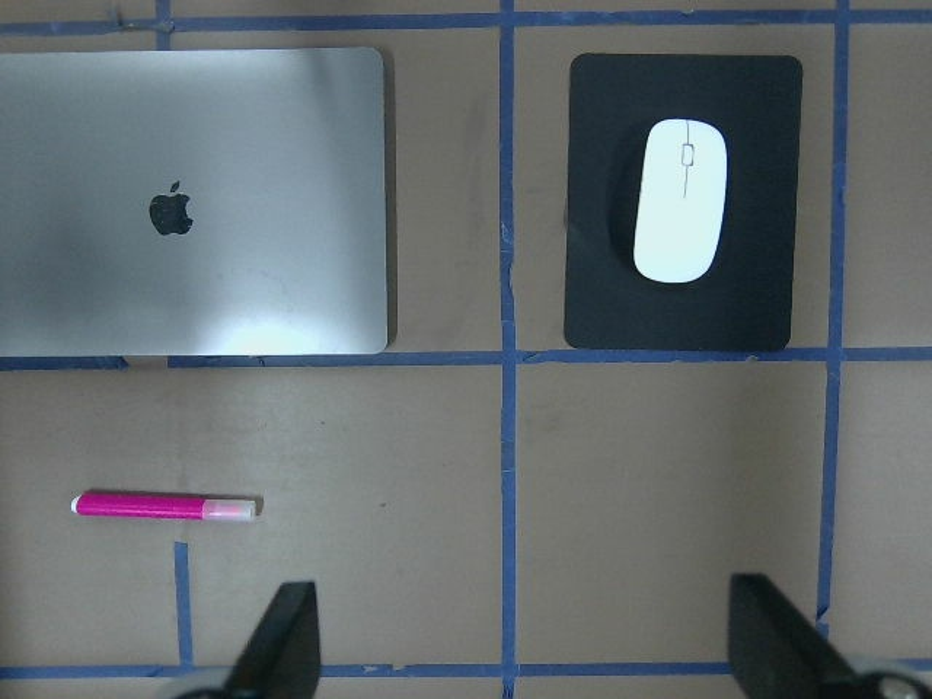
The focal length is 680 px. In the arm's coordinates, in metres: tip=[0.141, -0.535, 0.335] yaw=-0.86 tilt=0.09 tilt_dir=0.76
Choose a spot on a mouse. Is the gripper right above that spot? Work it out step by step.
Mouse: at (680, 198)
Spot straight below the gripper: (489, 419)
Error right in the picture ≈ 0.135 m
Error up in the picture ≈ 0.153 m
Picture right, in the arm's axes = (cos(yaw), sin(yaw)) = (cos(-0.86), sin(-0.86)) = (0.652, -0.758)
Picture up, in the arm's axes = (-sin(yaw), cos(yaw)) = (0.758, 0.652)
Move = error right · picture right + error up · picture up = 0.135 · (0.652, -0.758) + 0.153 · (0.758, 0.652) = (0.204, -0.003) m
Target = tip + move = (0.141, -0.535) + (0.204, -0.003) = (0.345, -0.538) m
Length of the move = √(0.204² + (-0.003)²) = 0.204 m
Lined up (within 0.02 m)? 0.204 ≥ 0.02, so no
